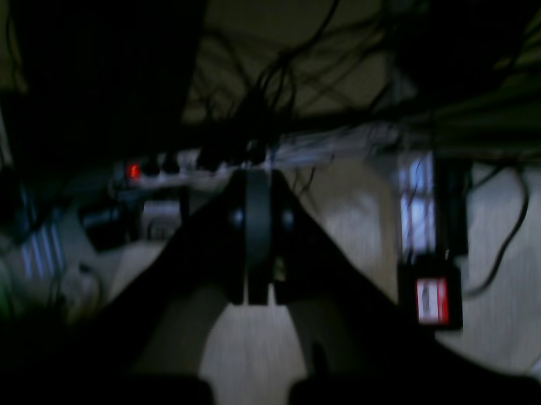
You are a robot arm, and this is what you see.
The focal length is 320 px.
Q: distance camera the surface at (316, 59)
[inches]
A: Approximately 20.4 inches
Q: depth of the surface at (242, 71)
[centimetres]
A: Approximately 52.9 centimetres
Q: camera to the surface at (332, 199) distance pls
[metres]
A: Approximately 0.583 metres
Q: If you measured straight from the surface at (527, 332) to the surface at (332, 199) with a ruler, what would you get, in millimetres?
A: Approximately 413 millimetres
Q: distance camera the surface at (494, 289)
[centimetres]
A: Approximately 56.9 centimetres
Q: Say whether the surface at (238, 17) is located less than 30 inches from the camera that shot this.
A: Yep
